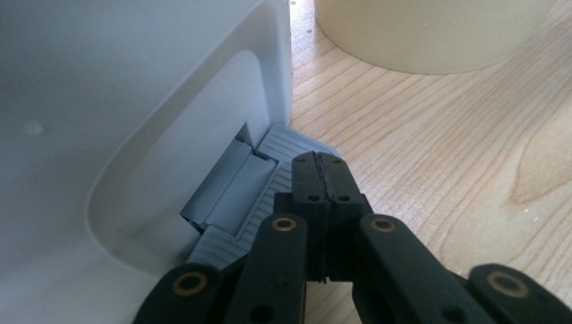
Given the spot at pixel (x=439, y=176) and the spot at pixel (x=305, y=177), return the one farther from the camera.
the spot at pixel (x=439, y=176)
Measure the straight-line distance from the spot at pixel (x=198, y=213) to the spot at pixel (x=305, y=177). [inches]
approx. 1.9 in
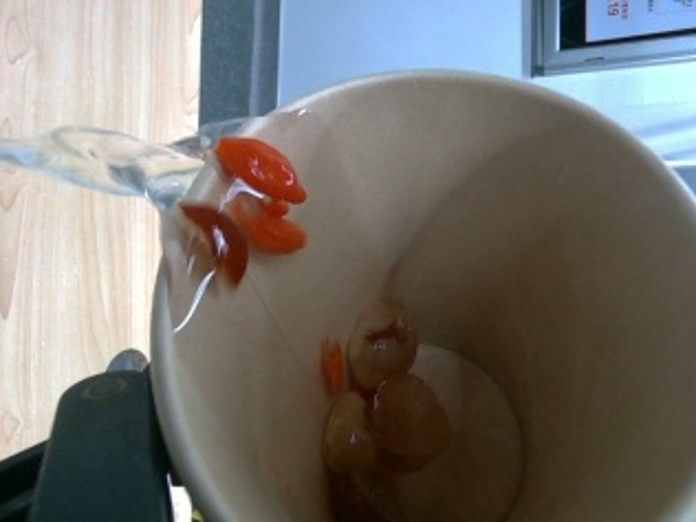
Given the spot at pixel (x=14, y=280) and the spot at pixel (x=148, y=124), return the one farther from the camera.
the spot at pixel (x=148, y=124)
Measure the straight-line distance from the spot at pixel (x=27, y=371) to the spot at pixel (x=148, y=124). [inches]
approx. 8.9 in
